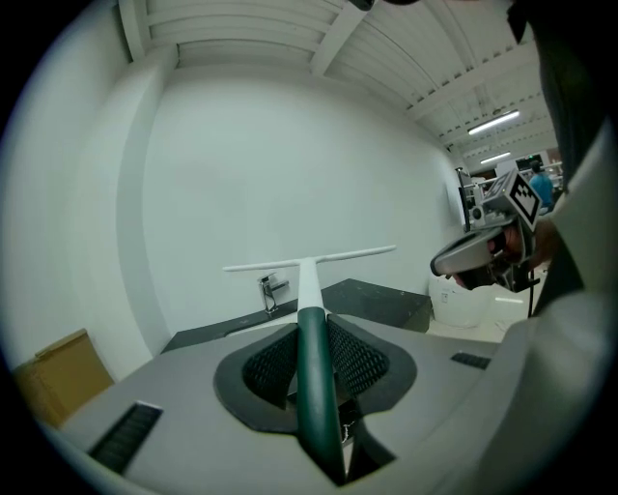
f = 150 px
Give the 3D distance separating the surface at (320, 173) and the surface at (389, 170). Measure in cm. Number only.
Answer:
72.6
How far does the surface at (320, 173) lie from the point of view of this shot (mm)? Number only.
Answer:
784
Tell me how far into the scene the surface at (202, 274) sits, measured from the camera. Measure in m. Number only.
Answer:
0.536
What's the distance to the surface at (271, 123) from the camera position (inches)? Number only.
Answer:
25.9
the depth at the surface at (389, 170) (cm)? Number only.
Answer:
107.1
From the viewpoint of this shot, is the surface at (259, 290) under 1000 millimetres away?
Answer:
Yep.
